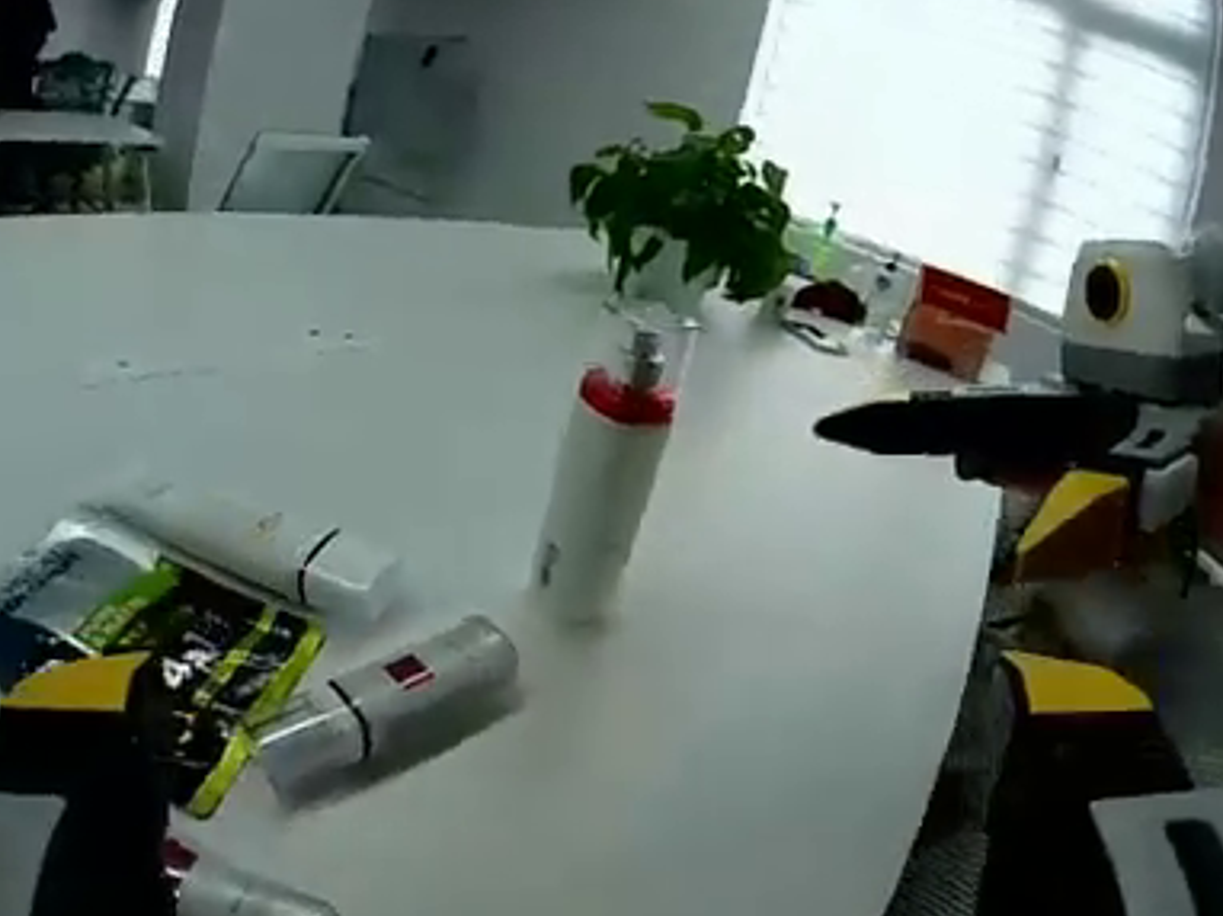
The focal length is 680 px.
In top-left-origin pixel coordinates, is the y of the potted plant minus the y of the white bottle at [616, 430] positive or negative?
negative
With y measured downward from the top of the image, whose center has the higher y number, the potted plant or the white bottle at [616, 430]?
the white bottle
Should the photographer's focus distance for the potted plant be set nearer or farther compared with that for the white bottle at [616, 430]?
farther
